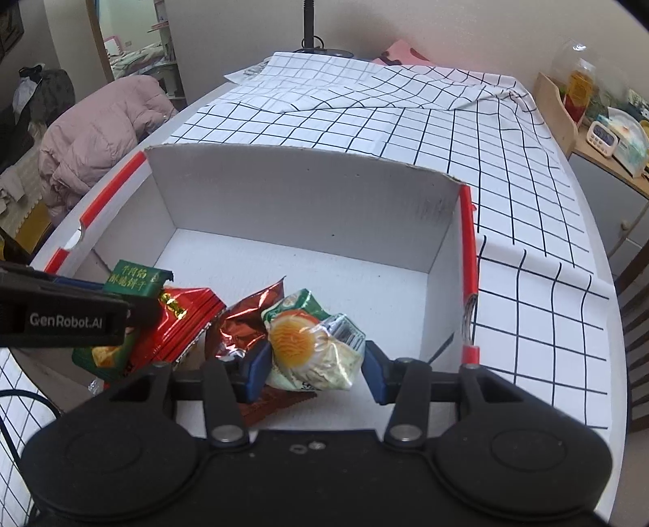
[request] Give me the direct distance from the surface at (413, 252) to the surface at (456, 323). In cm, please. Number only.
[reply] 11.4
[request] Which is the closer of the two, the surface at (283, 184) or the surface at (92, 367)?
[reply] surface at (92, 367)
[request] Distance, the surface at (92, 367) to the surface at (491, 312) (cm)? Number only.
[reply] 32.0
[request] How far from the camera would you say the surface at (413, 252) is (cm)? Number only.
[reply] 25.3
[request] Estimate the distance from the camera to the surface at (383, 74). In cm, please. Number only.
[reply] 55.2
